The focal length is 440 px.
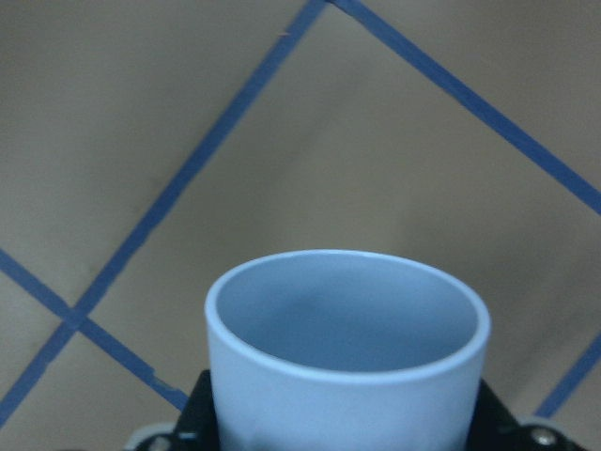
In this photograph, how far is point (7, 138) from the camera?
251 mm

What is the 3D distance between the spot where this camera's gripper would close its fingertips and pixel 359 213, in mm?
112

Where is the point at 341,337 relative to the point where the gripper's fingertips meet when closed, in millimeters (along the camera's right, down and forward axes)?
(3, -17, 1)

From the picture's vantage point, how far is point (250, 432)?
110mm

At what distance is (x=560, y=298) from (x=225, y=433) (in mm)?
212

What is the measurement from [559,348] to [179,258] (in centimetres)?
22.4

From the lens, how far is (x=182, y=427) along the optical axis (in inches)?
4.50

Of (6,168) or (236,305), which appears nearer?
(236,305)

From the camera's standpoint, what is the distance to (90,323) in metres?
0.25

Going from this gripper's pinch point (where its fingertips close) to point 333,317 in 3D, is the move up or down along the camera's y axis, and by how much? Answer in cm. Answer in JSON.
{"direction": "up", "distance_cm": 2.5}

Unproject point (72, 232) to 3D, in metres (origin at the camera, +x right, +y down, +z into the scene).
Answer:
(-0.132, 0.003, 0.252)

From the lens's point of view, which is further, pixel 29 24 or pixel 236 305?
pixel 29 24

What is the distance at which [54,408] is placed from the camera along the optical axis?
0.835 ft

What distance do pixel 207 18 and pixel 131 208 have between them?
0.382 feet

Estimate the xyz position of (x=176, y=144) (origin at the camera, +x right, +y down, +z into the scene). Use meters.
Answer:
(-0.072, -0.048, 0.250)

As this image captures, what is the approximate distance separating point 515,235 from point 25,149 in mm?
285

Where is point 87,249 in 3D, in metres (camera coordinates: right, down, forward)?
(-0.124, 0.013, 0.252)

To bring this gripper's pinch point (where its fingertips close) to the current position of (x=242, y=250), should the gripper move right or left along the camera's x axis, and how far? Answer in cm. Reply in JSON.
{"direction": "left", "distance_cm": 4.6}

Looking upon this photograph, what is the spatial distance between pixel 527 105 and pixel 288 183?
0.14 meters

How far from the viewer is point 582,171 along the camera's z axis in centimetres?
24.7

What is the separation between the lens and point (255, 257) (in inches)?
9.94

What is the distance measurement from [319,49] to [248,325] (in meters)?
0.17

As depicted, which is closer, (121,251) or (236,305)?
(236,305)

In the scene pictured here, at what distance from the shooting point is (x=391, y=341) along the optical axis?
0.16 metres

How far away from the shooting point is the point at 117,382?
25.4cm
